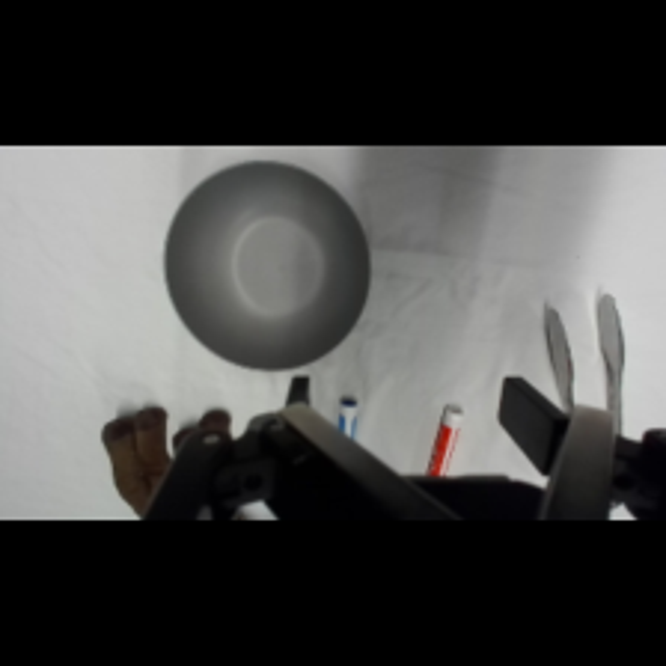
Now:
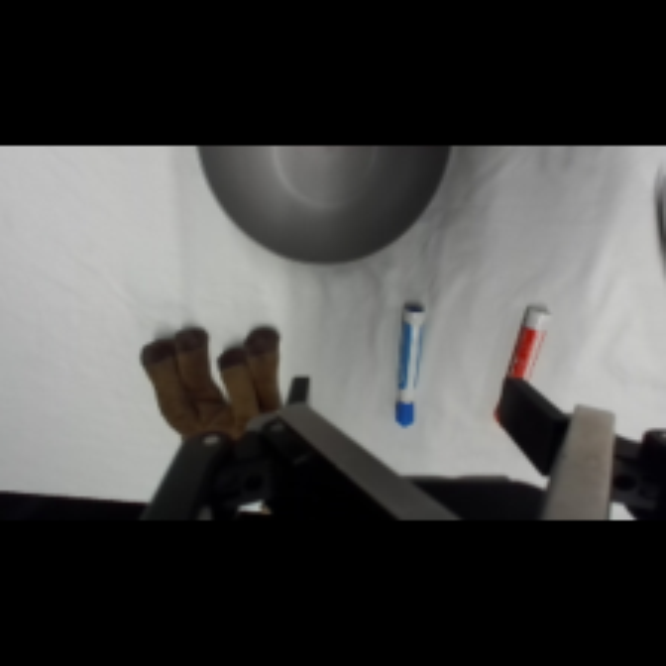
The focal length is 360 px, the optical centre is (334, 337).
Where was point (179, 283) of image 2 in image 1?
[145, 368]
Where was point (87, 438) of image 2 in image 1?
[43, 502]
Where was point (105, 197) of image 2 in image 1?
[86, 294]
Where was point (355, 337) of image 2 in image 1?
hidden
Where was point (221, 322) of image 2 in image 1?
[179, 403]
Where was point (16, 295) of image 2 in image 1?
out of view
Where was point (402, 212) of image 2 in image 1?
[334, 329]
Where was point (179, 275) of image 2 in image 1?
[145, 361]
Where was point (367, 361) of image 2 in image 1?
hidden
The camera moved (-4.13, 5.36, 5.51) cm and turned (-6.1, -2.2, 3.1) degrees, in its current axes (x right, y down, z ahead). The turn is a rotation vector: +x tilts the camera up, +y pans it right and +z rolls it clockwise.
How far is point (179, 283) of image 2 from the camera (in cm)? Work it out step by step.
Match in image 1: (145, 368)
Lens distortion: small
With the camera's turn undone = (145, 368) rotated by (6.1, 2.2, -3.1) degrees = (164, 339)
Disparity in y = 339 − 283 = 56 px
Pixels from centre = 339 − 337 = 2 px
Depth = (focal length × move down − pixels from centre × move ahead) ÷ disparity = (360 × 5.36 − 2 × 5.51) ÷ 56 = (1929.6 − 11.02) ÷ 56 = 1918.58 ÷ 56 = 34.3 cm
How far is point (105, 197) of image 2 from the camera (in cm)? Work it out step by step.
Match in image 1: (86, 294)
Lens distortion: small
With the camera's turn undone = (86, 294) rotated by (6.1, 2.2, -3.1) degrees = (99, 269)
Disparity in y = 269 − 197 = 72 px
Pixels from centre = 269 − 337 = -68 px
Depth = (focal length × move down − pixels from centre × move ahead) ÷ disparity = (360 × 5.36 − (-68) × 5.51) ÷ 72 = (1929.6 − (-374.68)) ÷ 72 = 2304.28 ÷ 72 = 32.0 cm
